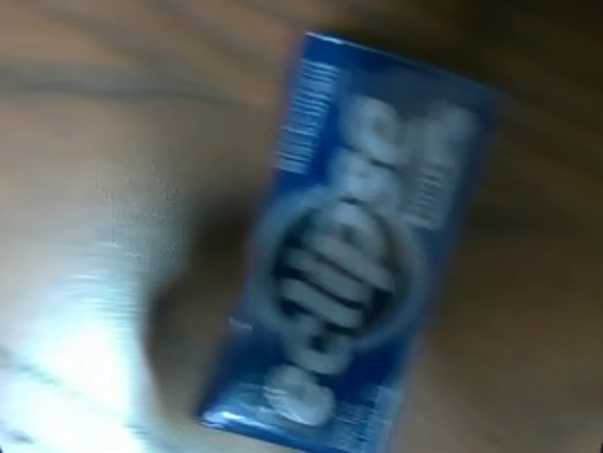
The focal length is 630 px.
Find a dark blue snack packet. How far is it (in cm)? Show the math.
Location: (388, 120)
Edge pixels: (289, 445), (405, 58)
Span in pixels = √((405 - 289)² + (445 - 58)²) = 404 px
Actual span ≈ 7.6 cm
Distance from the camera = focal length × actual span / span in pixels = 630 × 7.6 / 404 = 11.9 cm
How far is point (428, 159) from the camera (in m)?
0.114
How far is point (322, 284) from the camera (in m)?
0.115
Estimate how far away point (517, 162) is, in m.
0.137
